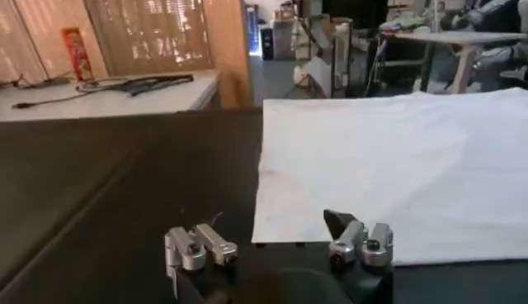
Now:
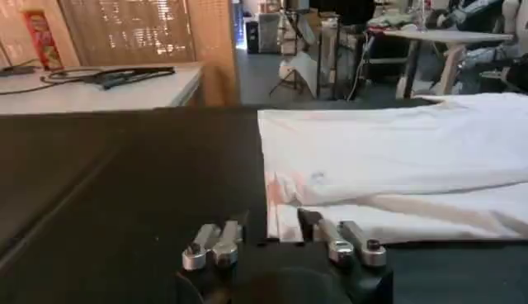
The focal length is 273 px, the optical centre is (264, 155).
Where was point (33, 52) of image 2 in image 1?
[69, 65]
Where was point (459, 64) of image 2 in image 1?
[474, 65]
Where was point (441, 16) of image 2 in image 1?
[456, 16]
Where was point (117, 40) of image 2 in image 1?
[140, 52]
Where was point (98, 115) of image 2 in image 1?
[127, 118]
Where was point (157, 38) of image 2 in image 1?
[177, 48]
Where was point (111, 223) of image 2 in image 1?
[145, 201]
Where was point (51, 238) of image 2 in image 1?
[99, 212]
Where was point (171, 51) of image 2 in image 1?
[189, 60]
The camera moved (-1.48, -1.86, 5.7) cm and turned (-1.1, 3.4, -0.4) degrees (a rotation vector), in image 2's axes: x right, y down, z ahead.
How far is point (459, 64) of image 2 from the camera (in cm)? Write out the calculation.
Same point in image 1: (474, 65)
Lens distortion: small
Corrected for the turn = (474, 65) rotated by (1.1, -3.4, 0.4) degrees = (451, 64)
Parallax in x = 451 - 459 = -8 px, too small to triangulate
Depth ≈ 180.6 cm
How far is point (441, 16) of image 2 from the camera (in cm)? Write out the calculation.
Same point in image 1: (456, 16)
Lens distortion: small
Corrected for the turn = (456, 16) rotated by (1.1, -3.4, 0.4) degrees = (435, 16)
Parallax in x = 435 - 441 = -6 px, too small to triangulate
Depth ≈ 234.0 cm
